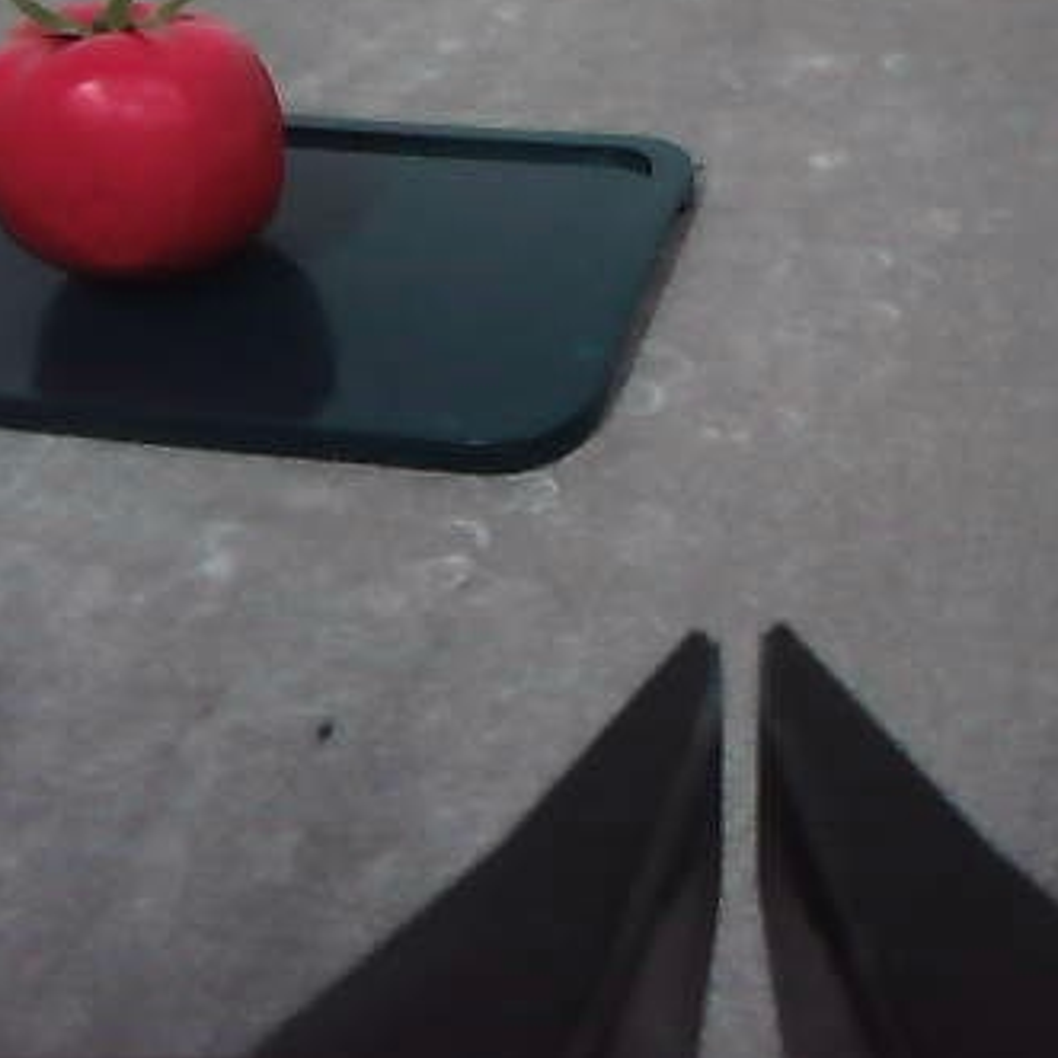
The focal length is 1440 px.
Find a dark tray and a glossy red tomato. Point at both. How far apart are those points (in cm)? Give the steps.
Dark tray: at (439, 295), depth ≈ 38.8 cm
Glossy red tomato: at (126, 158), depth ≈ 35.5 cm
Gap across the image ≈ 7.7 cm
Depth gap = 38.8 - 35.5 = 3.3 cm
Total distance = sqrt(gap across the image^2 + depth gap^2) = sqrt(7.7^2 + 3.3^2) = 8.4 cm
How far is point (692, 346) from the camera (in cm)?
37.4
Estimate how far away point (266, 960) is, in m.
0.229
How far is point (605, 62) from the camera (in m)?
0.533
